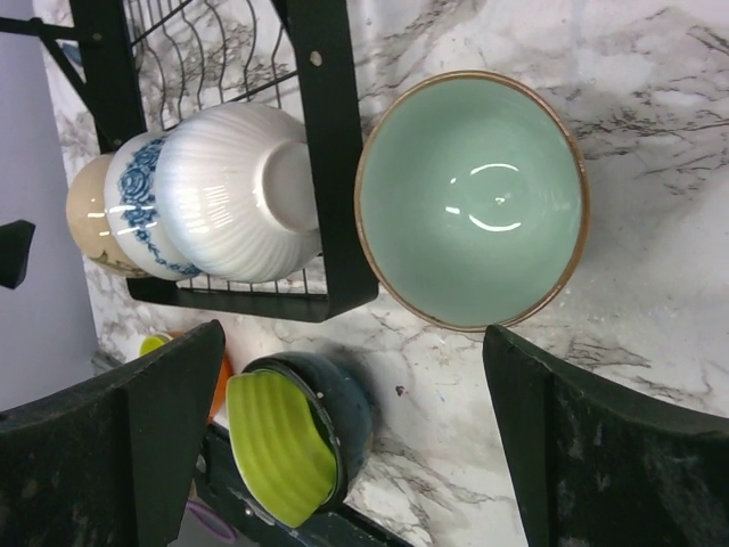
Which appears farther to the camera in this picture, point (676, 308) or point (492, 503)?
point (492, 503)

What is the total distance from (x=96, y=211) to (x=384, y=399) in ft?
0.897

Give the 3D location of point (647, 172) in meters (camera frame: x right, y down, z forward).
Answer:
(0.132, -0.049, 0.209)

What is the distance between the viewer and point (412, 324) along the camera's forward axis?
1.049 ft

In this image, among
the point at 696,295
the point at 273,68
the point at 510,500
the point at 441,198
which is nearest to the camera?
the point at 696,295

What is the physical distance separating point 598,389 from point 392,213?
0.174 metres

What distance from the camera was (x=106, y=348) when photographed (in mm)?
764

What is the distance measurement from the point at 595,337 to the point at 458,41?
0.183m

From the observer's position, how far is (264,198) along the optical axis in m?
0.242

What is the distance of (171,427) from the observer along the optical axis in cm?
11.2

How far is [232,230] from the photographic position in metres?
0.249

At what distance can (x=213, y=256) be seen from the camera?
0.260 m

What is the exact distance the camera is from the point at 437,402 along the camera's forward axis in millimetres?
320

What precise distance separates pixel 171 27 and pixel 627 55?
0.412 meters

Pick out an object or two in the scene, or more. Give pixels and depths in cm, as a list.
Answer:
- dark-outside bowl [347,416]: 31.0 cm
- pale teal bowl [473,199]: 26.2 cm

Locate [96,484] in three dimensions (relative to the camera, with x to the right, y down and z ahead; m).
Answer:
(-0.050, 0.038, 0.081)

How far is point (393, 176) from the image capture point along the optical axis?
9.56 inches

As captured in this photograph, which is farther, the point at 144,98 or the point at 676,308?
the point at 144,98
